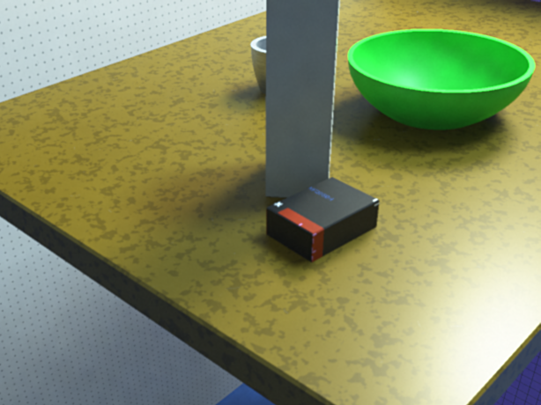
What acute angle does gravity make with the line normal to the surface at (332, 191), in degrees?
0°
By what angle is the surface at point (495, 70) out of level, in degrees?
56°
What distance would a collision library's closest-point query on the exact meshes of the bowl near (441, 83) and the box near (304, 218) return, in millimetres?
122 millimetres
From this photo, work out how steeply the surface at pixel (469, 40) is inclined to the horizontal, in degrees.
82°
